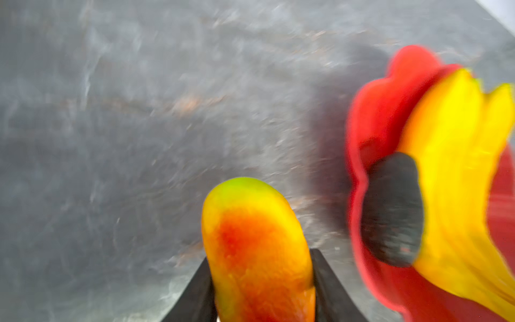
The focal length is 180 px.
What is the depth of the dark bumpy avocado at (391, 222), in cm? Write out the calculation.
Real size ≈ 8.8 cm
Opposite edges: (387, 263), (400, 152)
Size in pixels = √((400 − 387)² + (263 − 152)²) = 112 px
Distance from the camera = focal length × real size ÷ size in pixels = 180 × 8.8 ÷ 112 = 14.1 cm
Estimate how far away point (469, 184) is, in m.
0.19
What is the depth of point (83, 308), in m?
0.10
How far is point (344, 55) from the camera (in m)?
0.21
